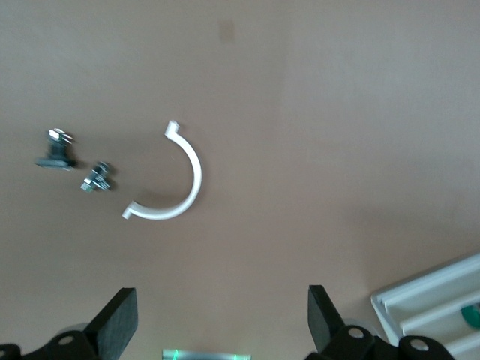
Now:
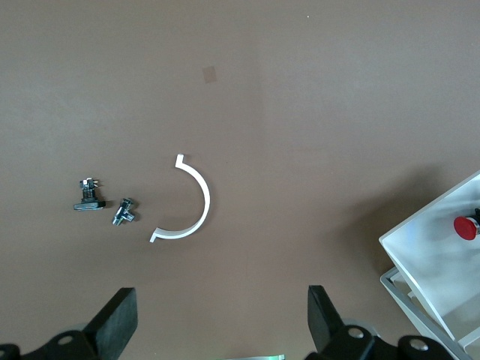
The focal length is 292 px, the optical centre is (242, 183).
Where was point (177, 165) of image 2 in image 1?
[168, 134]
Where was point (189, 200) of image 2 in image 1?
[176, 178]
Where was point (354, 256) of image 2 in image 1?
[347, 270]
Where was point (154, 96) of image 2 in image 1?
[153, 44]
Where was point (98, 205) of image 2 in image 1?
[67, 165]
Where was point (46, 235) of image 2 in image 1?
[0, 188]
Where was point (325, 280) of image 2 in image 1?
hidden
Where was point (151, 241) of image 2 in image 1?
[124, 217]
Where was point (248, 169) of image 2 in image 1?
[251, 155]
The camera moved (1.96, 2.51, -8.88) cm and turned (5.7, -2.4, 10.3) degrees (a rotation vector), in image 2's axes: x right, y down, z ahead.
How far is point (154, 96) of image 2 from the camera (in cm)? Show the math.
In image 1: (153, 44)
Lens distortion: small
Corrected for the turn = (153, 44) rotated by (-5.7, 2.4, -10.3) degrees = (150, 95)
Disparity in x = 150 - 154 = -4 px, too small to triangulate
Estimated depth: about 57.0 cm
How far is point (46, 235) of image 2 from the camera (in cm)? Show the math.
In image 1: (0, 188)
Lens distortion: small
Corrected for the turn = (0, 188) rotated by (-5.7, 2.4, -10.3) degrees = (24, 258)
Disparity in y = 258 - 235 = 23 px
Pixels from centre = 258 - 183 = 75 px
Depth = (focal length * move down - pixels from centre * move ahead) / disparity = (292 * 2.51 - 75 * (-8.88)) / 23 = (732.92 - (-666)) / 23 = 1398.92 / 23 = 60.8 cm
